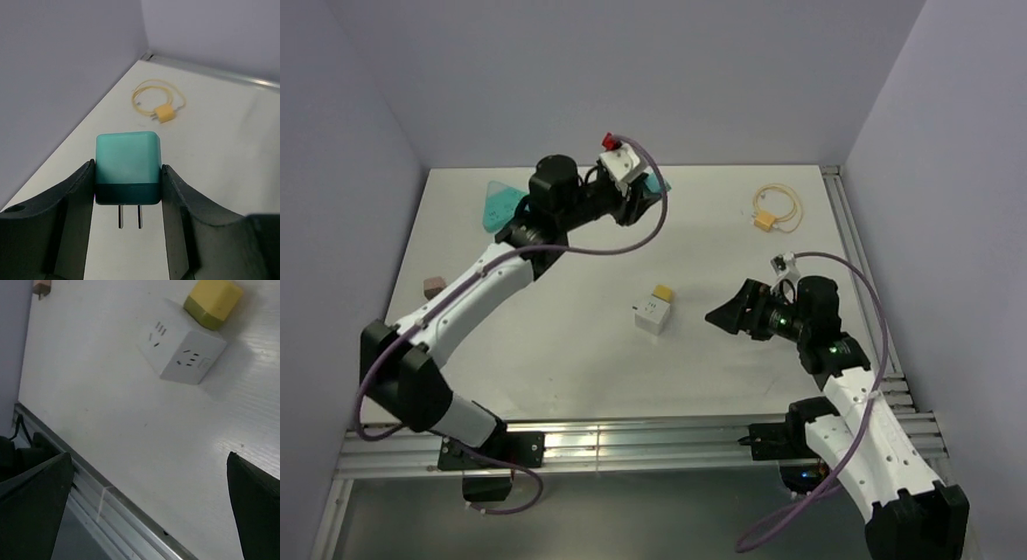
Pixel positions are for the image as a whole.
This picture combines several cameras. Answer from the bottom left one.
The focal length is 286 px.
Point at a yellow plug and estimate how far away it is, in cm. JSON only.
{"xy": [213, 298], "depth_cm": 26.4}
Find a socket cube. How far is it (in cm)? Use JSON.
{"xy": [182, 352], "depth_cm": 27.0}
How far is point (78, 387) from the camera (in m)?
0.534
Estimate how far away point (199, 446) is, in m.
0.315
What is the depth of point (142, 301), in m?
0.399
